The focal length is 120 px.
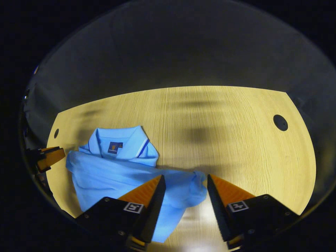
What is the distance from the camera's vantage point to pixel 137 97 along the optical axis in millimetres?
325

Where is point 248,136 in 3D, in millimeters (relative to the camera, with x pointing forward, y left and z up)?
(195, -171, -25)

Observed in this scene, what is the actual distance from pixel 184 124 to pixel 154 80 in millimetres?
157

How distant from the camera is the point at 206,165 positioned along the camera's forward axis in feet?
0.605

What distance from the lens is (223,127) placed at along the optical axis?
0.719ft

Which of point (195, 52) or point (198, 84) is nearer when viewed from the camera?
point (195, 52)

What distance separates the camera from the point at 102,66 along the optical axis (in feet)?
0.661

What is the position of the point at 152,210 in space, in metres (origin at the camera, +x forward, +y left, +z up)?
(0.073, 0.017, -0.084)

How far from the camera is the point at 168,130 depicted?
241mm

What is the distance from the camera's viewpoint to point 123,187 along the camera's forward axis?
0.581ft

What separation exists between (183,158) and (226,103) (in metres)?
0.188

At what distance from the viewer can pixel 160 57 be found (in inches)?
7.74

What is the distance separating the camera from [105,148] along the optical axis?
0.245 metres

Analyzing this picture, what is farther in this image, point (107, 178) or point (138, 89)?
point (138, 89)

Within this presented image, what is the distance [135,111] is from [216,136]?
21.6cm

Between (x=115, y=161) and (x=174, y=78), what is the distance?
0.860 feet
